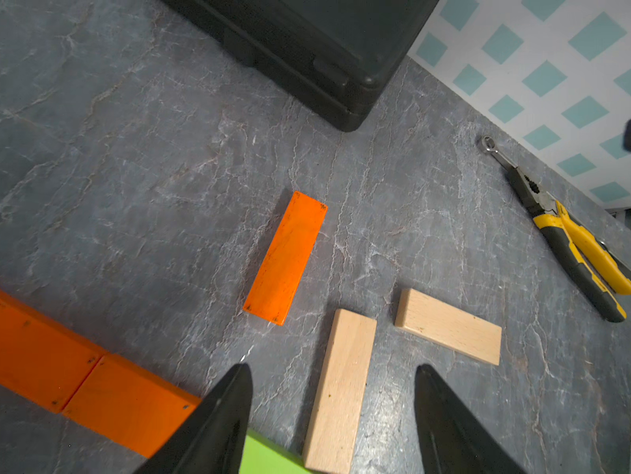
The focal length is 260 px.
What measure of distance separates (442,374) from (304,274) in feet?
0.440

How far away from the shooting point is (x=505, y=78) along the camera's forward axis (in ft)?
0.971

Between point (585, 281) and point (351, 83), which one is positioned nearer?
point (351, 83)

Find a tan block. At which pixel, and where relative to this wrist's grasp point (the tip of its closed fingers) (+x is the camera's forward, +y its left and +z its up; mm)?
[340,389], offset (84, -12, -48)

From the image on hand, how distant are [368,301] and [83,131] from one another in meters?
0.239

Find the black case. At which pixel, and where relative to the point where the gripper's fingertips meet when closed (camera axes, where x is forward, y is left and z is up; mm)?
[309, 53], offset (104, 10, 180)

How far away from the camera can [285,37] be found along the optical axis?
20.1 centimetres

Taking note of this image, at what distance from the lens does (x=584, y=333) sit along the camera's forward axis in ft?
0.816

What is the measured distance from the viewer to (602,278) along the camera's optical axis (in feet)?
0.888

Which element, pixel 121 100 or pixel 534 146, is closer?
pixel 121 100

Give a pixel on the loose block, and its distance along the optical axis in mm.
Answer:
(284, 258), 191 mm

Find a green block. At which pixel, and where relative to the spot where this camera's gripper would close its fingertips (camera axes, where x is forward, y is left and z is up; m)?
(266, 456), offset (0.065, 0.035, -0.073)

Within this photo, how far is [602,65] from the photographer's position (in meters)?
0.241

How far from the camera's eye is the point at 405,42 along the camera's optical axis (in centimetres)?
20.2

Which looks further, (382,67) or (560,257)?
(560,257)

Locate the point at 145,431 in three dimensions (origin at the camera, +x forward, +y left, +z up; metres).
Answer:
(0.152, 0.091, -0.099)

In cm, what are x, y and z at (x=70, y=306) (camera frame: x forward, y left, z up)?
(16.9, 14.6, -3.9)

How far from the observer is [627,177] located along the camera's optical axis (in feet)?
0.991

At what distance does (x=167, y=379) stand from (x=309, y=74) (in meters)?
0.226

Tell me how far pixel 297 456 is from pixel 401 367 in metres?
0.091

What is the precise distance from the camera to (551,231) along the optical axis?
0.257 metres
